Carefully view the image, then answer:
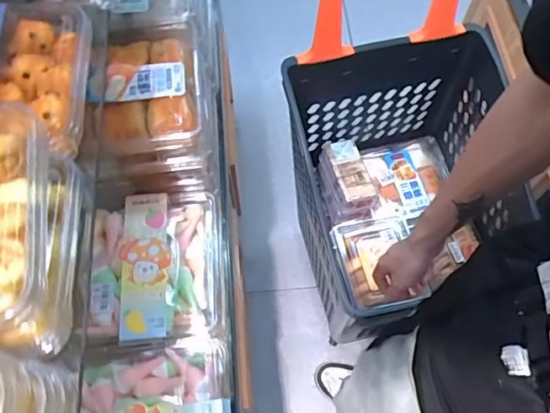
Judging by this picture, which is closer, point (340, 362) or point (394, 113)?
point (394, 113)

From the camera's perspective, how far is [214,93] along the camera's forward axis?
828mm

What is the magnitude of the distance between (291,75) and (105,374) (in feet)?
1.83

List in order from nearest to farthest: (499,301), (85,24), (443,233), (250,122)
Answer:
(499,301), (85,24), (443,233), (250,122)

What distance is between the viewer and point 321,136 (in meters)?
1.03

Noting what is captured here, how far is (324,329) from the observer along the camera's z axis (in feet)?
4.15

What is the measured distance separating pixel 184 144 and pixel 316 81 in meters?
0.36

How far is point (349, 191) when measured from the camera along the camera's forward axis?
97.4 centimetres

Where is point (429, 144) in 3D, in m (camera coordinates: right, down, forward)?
(0.345, -0.138, 1.107)

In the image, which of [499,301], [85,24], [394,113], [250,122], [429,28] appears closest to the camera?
[499,301]

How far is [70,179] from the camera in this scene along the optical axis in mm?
415

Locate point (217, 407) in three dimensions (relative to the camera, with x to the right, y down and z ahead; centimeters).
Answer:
(-6.9, 24.2, 59.7)

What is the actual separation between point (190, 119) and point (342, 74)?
36.7cm

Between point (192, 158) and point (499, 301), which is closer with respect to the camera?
point (499, 301)

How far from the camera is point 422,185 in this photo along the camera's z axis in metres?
1.07

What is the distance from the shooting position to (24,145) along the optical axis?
36.2cm

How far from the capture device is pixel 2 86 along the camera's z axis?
445mm

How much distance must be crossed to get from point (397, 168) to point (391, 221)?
0.12 m

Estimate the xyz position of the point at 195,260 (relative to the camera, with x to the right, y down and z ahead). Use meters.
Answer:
(-0.109, 0.075, 0.685)

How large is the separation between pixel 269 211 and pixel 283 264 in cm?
15.4

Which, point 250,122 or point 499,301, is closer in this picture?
point 499,301

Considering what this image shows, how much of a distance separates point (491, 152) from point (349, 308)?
43.2 cm

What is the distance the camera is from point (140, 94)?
2.117 feet
